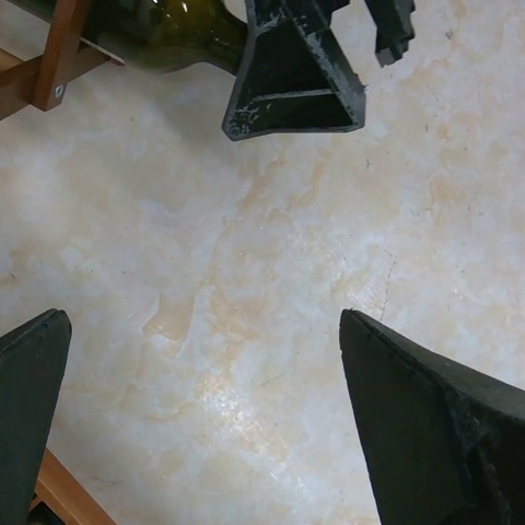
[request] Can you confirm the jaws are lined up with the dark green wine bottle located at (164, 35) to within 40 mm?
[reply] Yes.
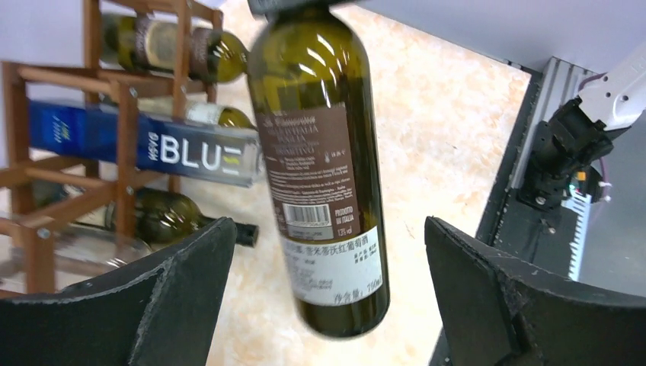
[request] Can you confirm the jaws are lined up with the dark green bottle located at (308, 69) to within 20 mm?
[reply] No.
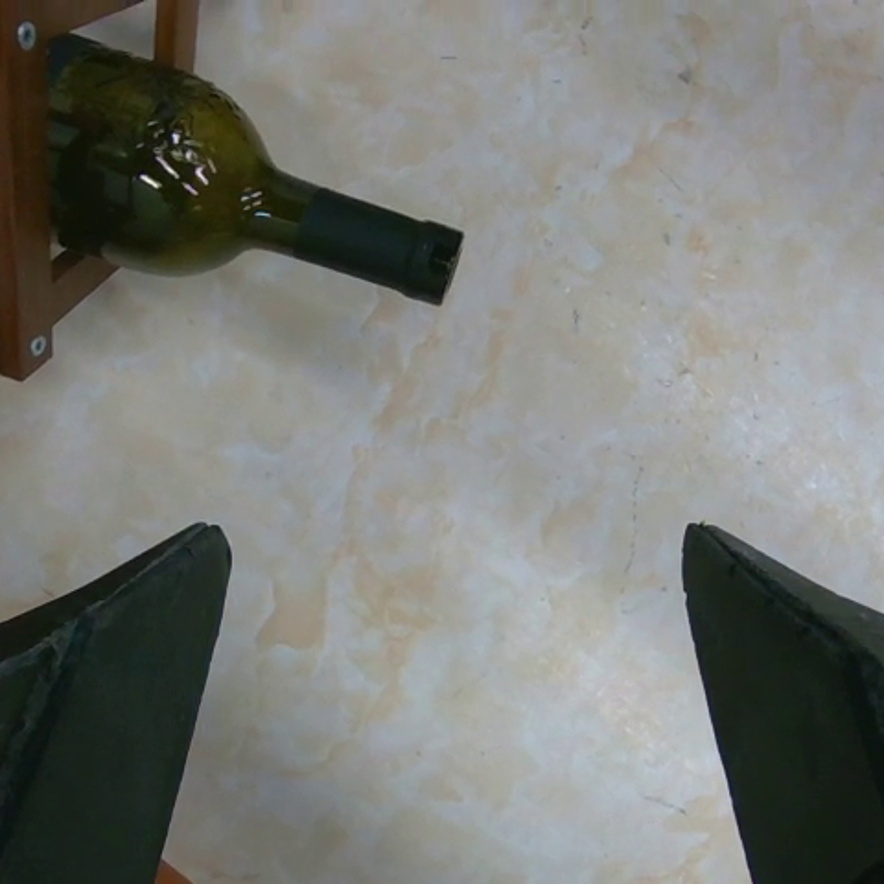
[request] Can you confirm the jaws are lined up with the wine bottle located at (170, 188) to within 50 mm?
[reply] No.
